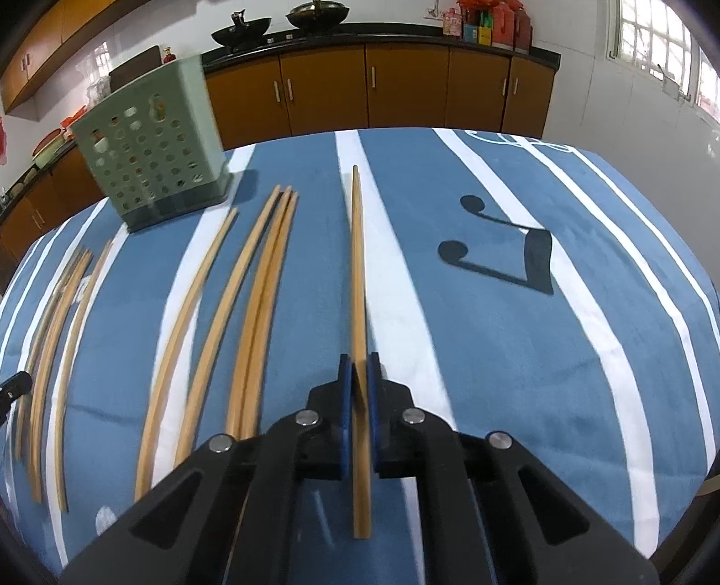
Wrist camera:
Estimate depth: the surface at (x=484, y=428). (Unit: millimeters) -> 108 mm.
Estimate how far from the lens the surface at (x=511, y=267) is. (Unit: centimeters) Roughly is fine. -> 17 cm.
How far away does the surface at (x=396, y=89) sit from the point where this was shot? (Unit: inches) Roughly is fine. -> 42 in.
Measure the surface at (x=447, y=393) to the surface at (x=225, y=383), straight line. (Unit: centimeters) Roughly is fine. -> 11 cm.
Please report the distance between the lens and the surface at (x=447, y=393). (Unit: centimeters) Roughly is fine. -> 12 cm.
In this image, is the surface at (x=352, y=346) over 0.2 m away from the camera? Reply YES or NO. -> NO.
